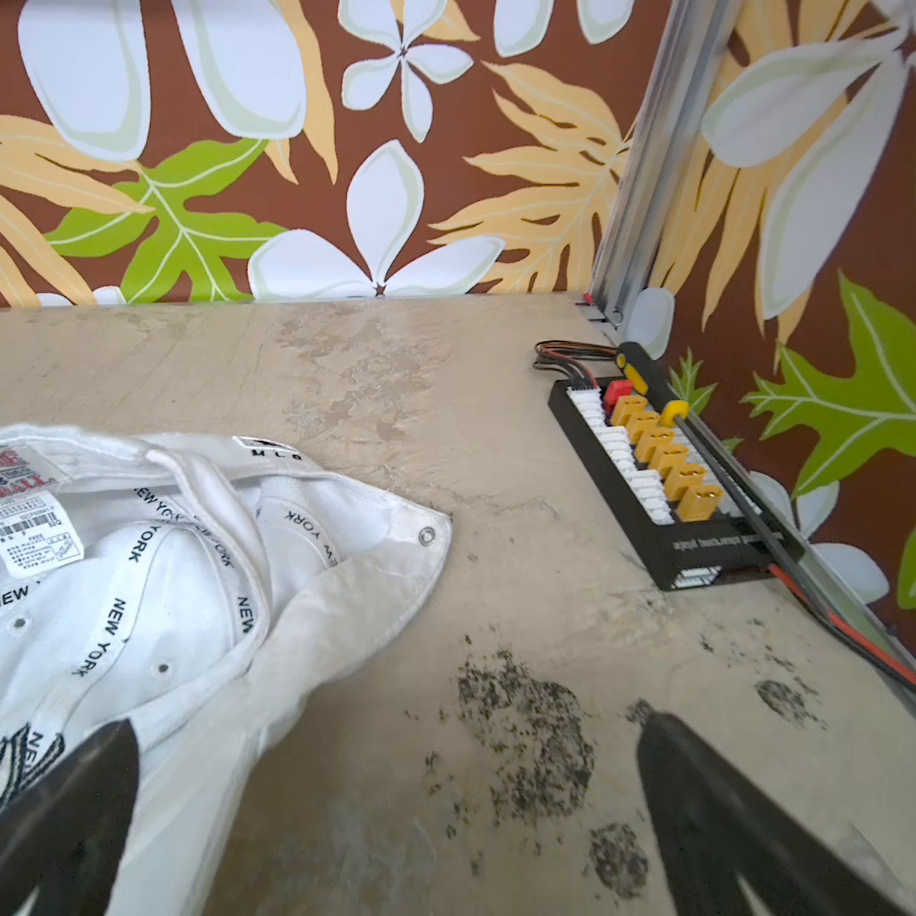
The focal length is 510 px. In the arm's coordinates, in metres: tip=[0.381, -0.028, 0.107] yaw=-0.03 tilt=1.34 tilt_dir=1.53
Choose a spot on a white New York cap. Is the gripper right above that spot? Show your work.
White New York cap: pixel (15, 586)
Spot straight below the gripper: (377, 895)
Offset right in the image ≈ -0.149 m
Offset up in the image ≈ 0.088 m
Image right, in the arm's axes = (cos(yaw), sin(yaw)) = (cos(-0.03), sin(-0.03)) = (1.000, -0.030)
Image up, in the arm's axes = (-sin(yaw), cos(yaw)) = (0.030, 1.000)
Move = offset right · image right + offset up · image up = -0.149 · (1.000, -0.030) + 0.088 · (0.030, 1.000) = (-0.146, 0.092) m
New position = tip + move = (0.381, -0.028) + (-0.146, 0.092) = (0.235, 0.064) m
Distance to move = √((-0.146)² + 0.092²) = 0.173 m
Lined up (within 0.02 m)? 0.173 ≥ 0.02, so no
